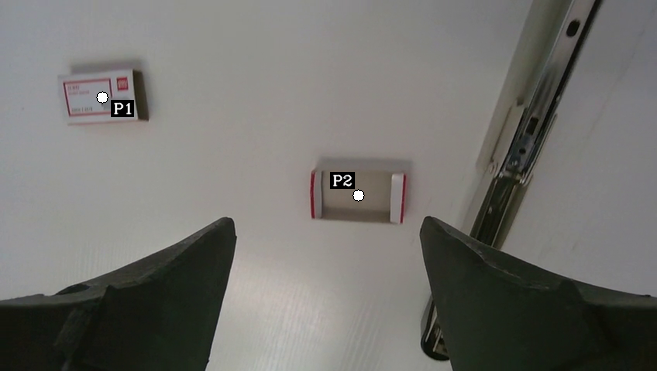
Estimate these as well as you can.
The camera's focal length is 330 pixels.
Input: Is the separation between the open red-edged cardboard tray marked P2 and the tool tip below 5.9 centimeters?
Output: No
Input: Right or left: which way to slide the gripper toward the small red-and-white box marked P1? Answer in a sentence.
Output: The lateral correction needed for the small red-and-white box marked P1 is to the left.
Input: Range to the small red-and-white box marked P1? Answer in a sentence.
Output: The z-distance from the camera to the small red-and-white box marked P1 is 25.8 centimeters.
